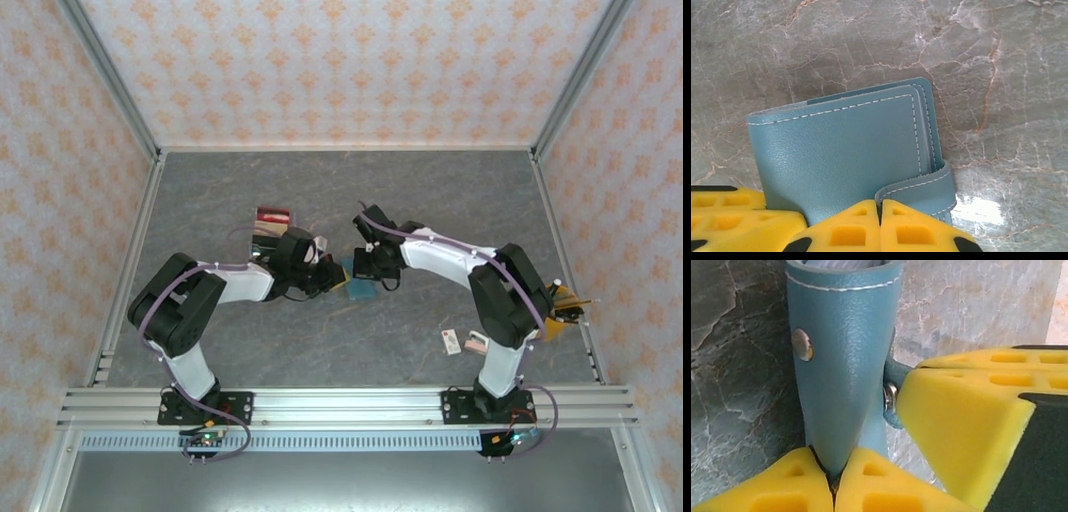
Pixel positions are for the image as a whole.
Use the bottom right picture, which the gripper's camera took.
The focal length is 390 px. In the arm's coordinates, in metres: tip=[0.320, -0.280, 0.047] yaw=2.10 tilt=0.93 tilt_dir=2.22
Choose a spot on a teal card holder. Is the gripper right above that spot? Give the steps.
Teal card holder: at (838, 354)
Spot straight below the gripper: (737, 424)
Gap right in the image ~ -0.004 m
Gap up in the image ~ 0.035 m
Image right, in the arm's axes = (cos(yaw), sin(yaw)) = (cos(2.10), sin(2.10)) = (-0.505, 0.863)
Image up, in the arm's axes = (-sin(yaw), cos(yaw)) = (-0.863, -0.505)
Move = gap right * image right + gap up * image up = -0.004 * (-0.505, 0.863) + 0.035 * (-0.863, -0.505) = (-0.028, -0.021) m
Target = tip + move = (0.320, -0.280) + (-0.028, -0.021) = (0.292, -0.301) m
Length of the move = sqrt((-0.028)**2 + (-0.021)**2) = 0.035 m
Lined up (within 0.02 m)? 0.035 >= 0.02, so no
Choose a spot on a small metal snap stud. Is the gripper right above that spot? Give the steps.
Small metal snap stud: at (803, 345)
Spot straight below the gripper: (737, 424)
Gap right in the image ~ -0.006 m, ignoring height (the point only appears right of the landing spot because of the viewpoint)
Gap up in the image ~ 0.035 m
Image right, in the arm's axes = (cos(yaw), sin(yaw)) = (cos(2.10), sin(2.10)) = (-0.505, 0.863)
Image up, in the arm's axes = (-sin(yaw), cos(yaw)) = (-0.863, -0.505)
Move = gap right * image right + gap up * image up = -0.006 * (-0.505, 0.863) + 0.035 * (-0.863, -0.505) = (-0.027, -0.023) m
Target = tip + move = (0.320, -0.280) + (-0.027, -0.023) = (0.293, -0.303) m
Length of the move = sqrt((-0.027)**2 + (-0.023)**2) = 0.035 m
Lined up (within 0.02 m)? 0.035 >= 0.02, so no
